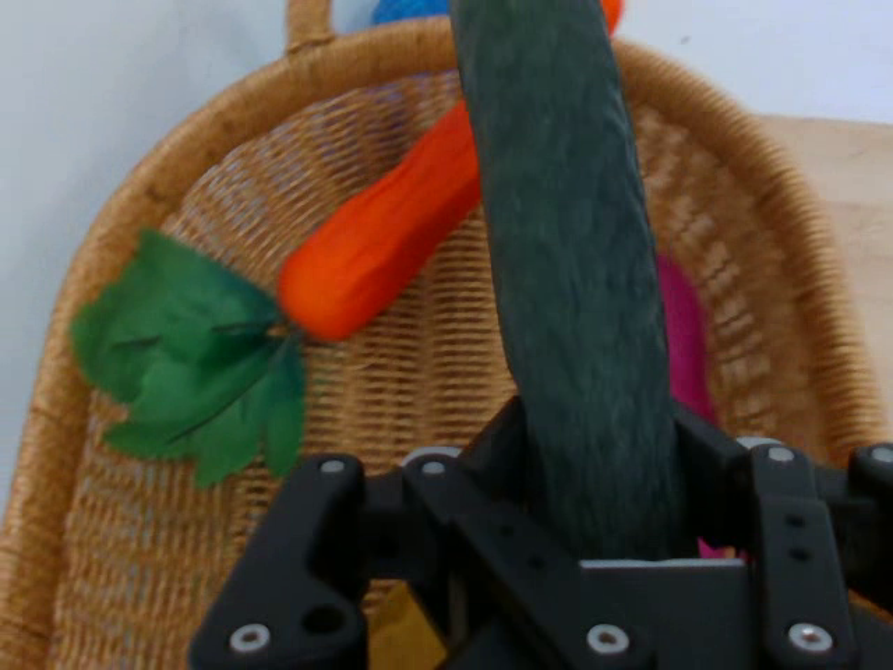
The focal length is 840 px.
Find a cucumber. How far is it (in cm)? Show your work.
Location: (558, 251)
Edge pixels: (494, 288), (655, 263)
Size in the image = √((655 - 494)² + (288 - 263)²) = 163 px
True size ≈ 3.2 cm
Depth = focal length × true size / size in the image = 840 × 3.2 / 163 = 16.5 cm
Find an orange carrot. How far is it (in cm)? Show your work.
Location: (391, 231)
Edge pixels: (361, 193), (427, 260)
Size in the image = √((427 - 361)² + (260 - 193)²) = 94 px
True size ≈ 3.7 cm
Depth = focal length × true size / size in the image = 840 × 3.7 / 94 = 33.1 cm
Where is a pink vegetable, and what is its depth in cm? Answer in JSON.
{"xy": [685, 344], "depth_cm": 29.8}
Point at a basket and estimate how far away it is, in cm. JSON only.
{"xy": [141, 210], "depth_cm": 32.8}
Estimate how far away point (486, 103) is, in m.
0.169
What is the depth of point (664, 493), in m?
0.160
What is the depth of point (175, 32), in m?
0.400
